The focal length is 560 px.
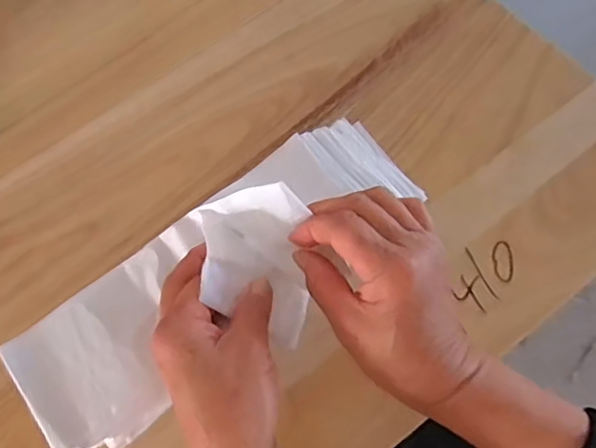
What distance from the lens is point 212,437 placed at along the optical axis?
10.97 inches

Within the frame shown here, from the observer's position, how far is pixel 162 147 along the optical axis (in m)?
0.431

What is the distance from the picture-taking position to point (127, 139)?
429 millimetres

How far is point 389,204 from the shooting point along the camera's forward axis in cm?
33.8

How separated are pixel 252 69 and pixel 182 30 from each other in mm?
73

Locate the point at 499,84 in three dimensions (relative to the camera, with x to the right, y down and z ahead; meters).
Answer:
(0.155, -0.111, 0.464)

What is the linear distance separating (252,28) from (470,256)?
25.0 centimetres

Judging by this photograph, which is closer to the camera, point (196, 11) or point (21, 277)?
point (21, 277)

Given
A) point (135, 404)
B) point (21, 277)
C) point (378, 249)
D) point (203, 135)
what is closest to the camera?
point (378, 249)

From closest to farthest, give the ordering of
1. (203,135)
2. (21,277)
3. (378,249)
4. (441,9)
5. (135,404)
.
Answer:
(378,249), (135,404), (21,277), (203,135), (441,9)

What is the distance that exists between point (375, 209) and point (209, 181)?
6.07 inches

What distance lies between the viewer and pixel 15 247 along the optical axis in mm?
400

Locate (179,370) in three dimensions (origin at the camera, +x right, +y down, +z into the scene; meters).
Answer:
(-0.064, 0.077, 0.293)

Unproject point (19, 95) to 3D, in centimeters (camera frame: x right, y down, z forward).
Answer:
(-23.8, -11.0, 43.7)

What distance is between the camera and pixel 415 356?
30.6 cm

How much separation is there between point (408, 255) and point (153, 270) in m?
0.174

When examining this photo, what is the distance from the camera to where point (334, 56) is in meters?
0.464

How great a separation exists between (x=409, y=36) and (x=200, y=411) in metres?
0.348

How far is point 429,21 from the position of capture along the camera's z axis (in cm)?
48.1

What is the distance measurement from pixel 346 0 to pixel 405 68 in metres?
0.078

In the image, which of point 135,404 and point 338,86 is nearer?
point 135,404

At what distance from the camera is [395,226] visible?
324 millimetres

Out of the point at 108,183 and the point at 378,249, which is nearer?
the point at 378,249
